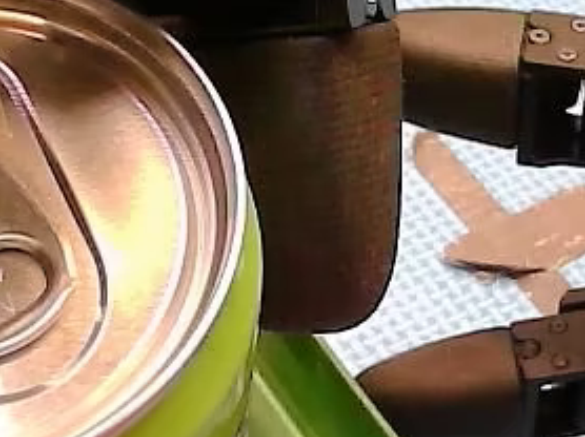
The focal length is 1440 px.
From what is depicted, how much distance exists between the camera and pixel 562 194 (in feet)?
1.204

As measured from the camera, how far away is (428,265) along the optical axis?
0.352 metres

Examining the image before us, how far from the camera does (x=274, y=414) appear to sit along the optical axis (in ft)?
1.029

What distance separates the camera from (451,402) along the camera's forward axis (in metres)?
0.246

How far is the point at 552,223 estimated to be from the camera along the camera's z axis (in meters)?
0.360

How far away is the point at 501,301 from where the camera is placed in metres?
0.344

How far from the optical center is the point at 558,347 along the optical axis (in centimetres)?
24.2
